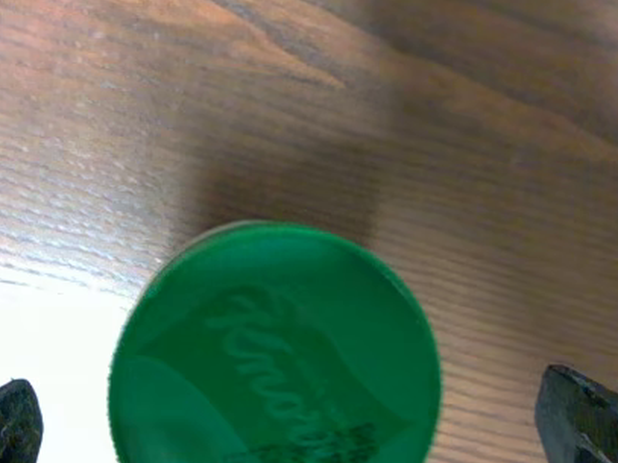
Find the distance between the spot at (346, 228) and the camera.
18 centimeters
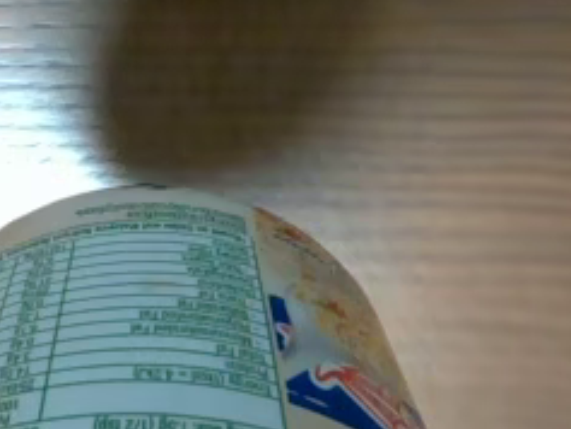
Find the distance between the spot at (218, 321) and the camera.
8 centimeters
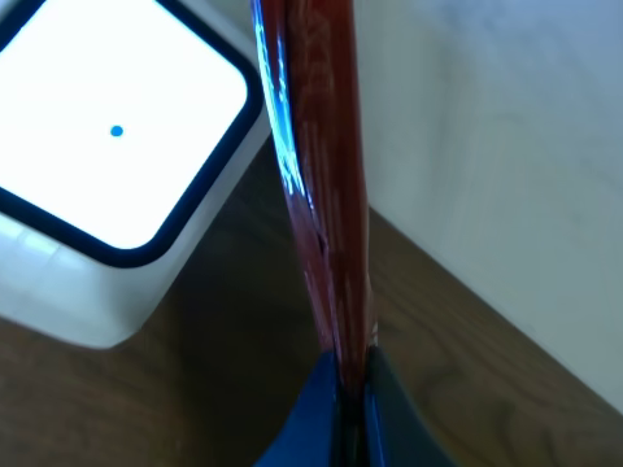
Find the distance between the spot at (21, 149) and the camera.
13 centimeters
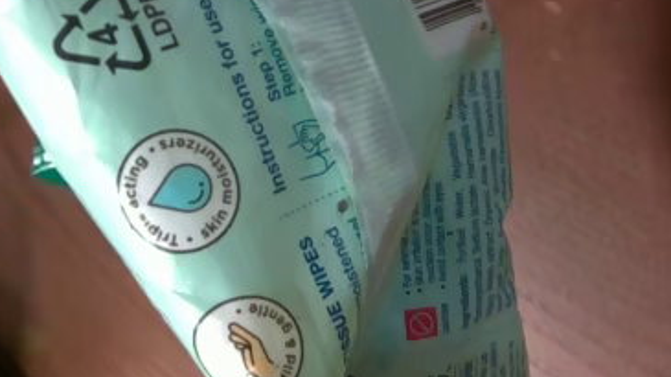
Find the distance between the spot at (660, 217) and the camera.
21 centimeters
